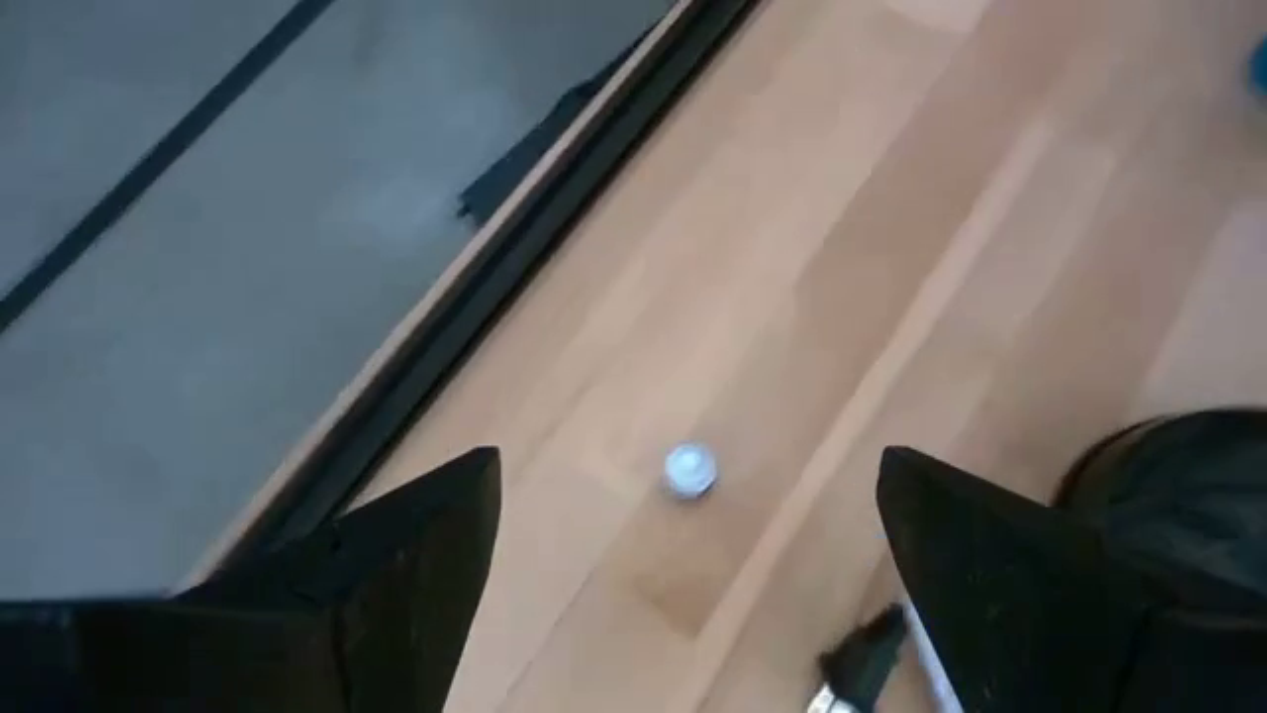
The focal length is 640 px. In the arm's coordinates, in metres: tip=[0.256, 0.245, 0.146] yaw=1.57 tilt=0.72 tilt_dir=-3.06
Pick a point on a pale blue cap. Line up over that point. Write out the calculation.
Pale blue cap: pixel (689, 470)
Where the gripper would land: (695, 552)
Gap right in the picture ≈ -0.002 m
Gap up in the picture ≈ 0.027 m
Picture right, in the arm's axes = (cos(yaw), sin(yaw)) = (cos(1.57), sin(1.57)) = (0.001, 1.000)
Picture up, in the arm's axes = (-sin(yaw), cos(yaw)) = (-1.000, 0.001)
Move = gap right × picture right + gap up × picture up = -0.002 × (0.001, 1.000) + 0.027 × (-1.000, 0.001) = (-0.027, -0.002) m
Target = tip + move = (0.256, 0.245) + (-0.027, -0.002) = (0.229, 0.243) m
Distance to move = √((-0.027)² + (-0.002)²) = 0.027 m
Lined up before moving (within 0.02 m)? 0.027 ≥ 0.02, so no
